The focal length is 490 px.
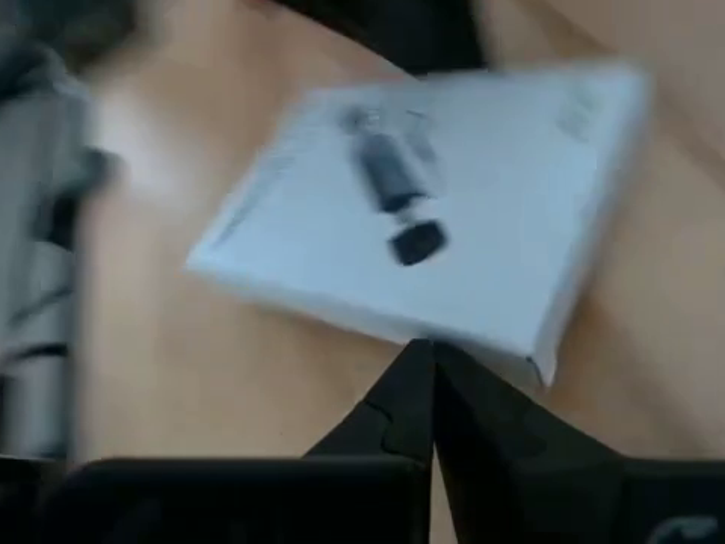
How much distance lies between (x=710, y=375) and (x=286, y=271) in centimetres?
11.7

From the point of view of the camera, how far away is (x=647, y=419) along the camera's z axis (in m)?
0.101

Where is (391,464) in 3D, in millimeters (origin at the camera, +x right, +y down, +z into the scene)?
(2, 14, 35)

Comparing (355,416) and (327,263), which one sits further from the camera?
(327,263)

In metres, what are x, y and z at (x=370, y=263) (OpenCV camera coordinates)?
(0.003, -0.002, 0.149)

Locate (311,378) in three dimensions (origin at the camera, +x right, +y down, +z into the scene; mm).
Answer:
(-15, 32, 150)

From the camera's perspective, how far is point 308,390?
0.148 meters

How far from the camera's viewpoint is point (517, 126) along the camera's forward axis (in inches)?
6.07

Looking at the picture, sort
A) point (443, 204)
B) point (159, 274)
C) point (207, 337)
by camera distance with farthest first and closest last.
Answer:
point (159, 274) > point (207, 337) > point (443, 204)

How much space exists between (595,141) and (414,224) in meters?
0.057

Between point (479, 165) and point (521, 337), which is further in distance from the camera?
point (479, 165)

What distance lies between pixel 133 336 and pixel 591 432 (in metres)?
0.173

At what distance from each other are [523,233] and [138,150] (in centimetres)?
22.9

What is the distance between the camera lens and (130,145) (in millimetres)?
284

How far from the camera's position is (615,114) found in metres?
0.140

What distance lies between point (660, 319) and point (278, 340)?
110 mm

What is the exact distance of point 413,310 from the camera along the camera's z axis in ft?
0.444

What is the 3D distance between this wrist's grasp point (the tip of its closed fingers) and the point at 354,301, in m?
0.041

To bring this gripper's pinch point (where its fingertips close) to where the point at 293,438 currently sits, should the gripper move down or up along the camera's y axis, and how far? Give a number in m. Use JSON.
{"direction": "down", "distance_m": 0.029}

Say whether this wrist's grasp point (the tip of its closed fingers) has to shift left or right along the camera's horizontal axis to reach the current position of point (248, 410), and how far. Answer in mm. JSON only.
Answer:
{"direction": "left", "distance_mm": 50}

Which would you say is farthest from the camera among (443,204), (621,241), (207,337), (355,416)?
(207,337)

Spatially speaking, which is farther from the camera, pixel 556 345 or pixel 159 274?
pixel 159 274

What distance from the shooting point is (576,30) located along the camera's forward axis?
162 mm

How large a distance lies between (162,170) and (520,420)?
9.26 inches

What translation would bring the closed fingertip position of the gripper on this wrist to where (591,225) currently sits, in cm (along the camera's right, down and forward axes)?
(4.7, -3.2, 2.1)

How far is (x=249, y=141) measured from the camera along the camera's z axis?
225mm

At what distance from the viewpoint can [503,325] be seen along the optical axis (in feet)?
0.342
